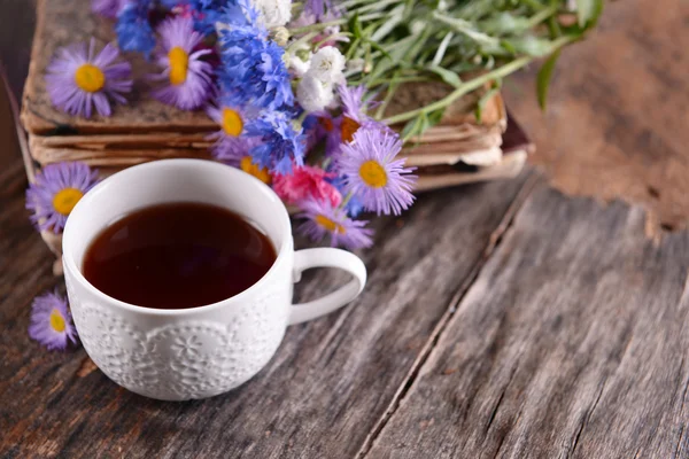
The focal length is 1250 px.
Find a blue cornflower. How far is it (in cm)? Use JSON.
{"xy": [254, 68], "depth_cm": 50.9}
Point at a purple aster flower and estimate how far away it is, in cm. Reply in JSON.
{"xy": [183, 65], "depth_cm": 57.3}
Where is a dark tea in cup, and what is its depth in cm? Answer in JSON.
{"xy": [177, 257], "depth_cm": 52.7}
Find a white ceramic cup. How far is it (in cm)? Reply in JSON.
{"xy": [201, 329], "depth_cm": 48.1}
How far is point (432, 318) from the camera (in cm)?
57.1
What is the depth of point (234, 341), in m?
0.493
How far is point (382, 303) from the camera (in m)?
0.576
